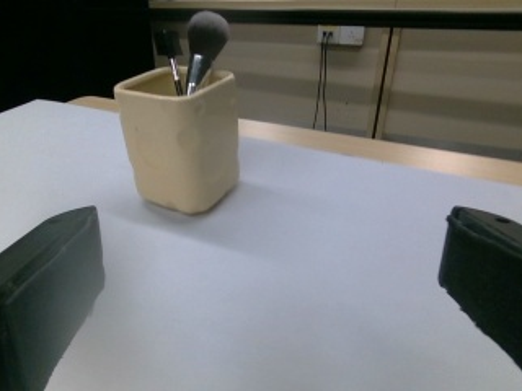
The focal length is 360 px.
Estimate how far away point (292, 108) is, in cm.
157.2
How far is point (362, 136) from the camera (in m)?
1.511
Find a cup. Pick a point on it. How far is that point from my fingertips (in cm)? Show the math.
Where the fingertips would meet: pixel (267, 215), depth ~ 11.2 cm
Cup: pixel (178, 127), depth ~ 26.2 cm
Forward = object depth - fingertip depth = 26.2 - 11.2 = 15.0 cm
Right of the fingertips ~ -5.4 cm
Down from the fingertips ~ -5.6 cm
Straight-line distance = sqrt(forward**2 + right**2 + down**2) = sqrt(15.0**2 + (-5.4)**2 + (-5.6)**2) = 16.9 cm
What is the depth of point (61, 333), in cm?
7.1
